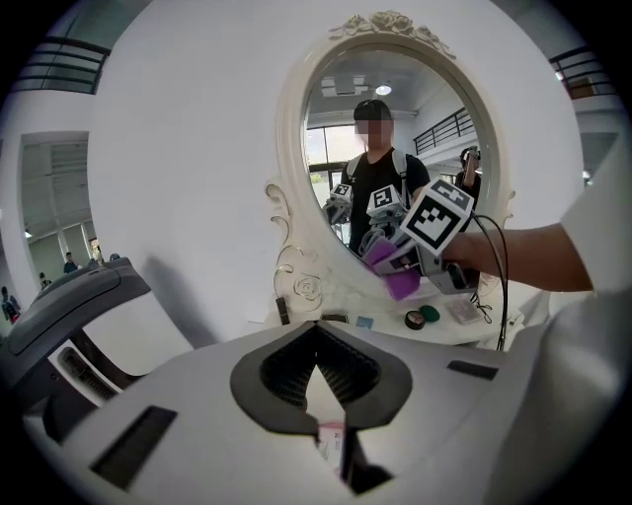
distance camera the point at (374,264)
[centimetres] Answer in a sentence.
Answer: The point at (374,264) appears at a camera distance of 27.1 cm.
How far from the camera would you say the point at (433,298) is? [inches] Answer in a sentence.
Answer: The point at (433,298) is at a depth of 12.6 in.
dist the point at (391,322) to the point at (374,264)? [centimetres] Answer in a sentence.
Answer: The distance from the point at (391,322) to the point at (374,264) is 16.5 cm.
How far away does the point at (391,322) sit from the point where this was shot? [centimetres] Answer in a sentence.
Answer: In this image, the depth of the point at (391,322) is roughly 31.5 cm.
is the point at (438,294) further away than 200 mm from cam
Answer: Yes
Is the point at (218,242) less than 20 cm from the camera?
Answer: No
